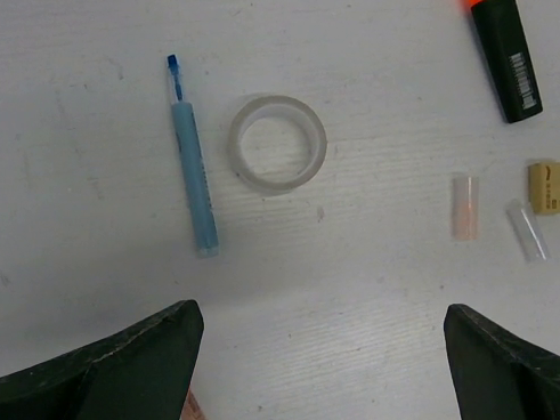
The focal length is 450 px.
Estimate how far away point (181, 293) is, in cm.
24.5
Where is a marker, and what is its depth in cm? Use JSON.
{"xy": [509, 47], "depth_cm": 26.4}
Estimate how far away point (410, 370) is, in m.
0.28
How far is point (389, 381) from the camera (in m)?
0.28
